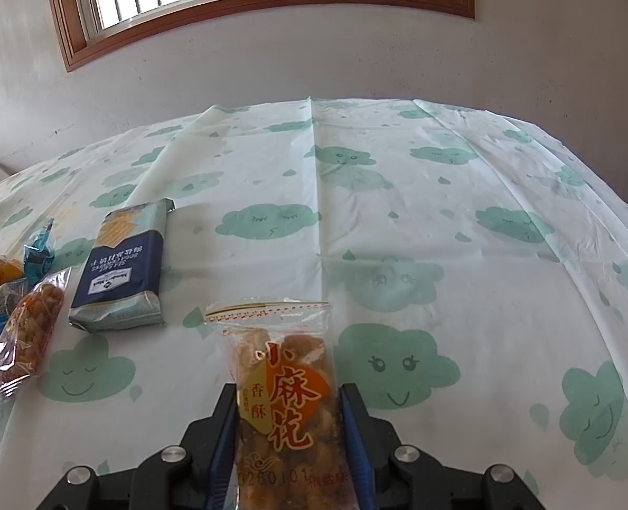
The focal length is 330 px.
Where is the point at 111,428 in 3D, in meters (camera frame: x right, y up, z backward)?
(-0.093, -0.076, -0.111)

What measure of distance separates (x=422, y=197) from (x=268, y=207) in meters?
0.118

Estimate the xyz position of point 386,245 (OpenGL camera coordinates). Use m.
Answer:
(0.045, 0.007, -0.197)

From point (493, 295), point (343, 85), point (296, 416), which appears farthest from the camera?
point (343, 85)

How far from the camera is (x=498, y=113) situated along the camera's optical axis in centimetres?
104.0

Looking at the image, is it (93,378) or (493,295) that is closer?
(93,378)

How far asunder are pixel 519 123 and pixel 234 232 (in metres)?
0.514

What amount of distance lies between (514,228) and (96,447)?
29.2 cm

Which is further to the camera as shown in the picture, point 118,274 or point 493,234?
point 493,234

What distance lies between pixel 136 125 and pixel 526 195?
1340 millimetres

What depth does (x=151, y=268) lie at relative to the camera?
173 millimetres

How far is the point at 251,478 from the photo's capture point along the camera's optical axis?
8.4 cm

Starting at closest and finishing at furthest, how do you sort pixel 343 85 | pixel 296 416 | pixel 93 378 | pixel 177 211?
1. pixel 296 416
2. pixel 93 378
3. pixel 177 211
4. pixel 343 85

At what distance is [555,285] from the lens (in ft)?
0.546

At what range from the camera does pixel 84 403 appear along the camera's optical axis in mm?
120

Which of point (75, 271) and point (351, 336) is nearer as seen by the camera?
point (351, 336)

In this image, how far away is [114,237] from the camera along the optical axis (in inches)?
7.83

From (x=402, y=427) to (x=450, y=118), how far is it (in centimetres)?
44.0

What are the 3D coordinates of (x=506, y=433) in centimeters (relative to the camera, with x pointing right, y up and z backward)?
(8.4, -7.1, -10.4)

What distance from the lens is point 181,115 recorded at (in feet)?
3.611

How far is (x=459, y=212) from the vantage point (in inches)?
8.85

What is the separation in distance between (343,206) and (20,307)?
0.234 meters

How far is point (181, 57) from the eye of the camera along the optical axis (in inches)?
37.53
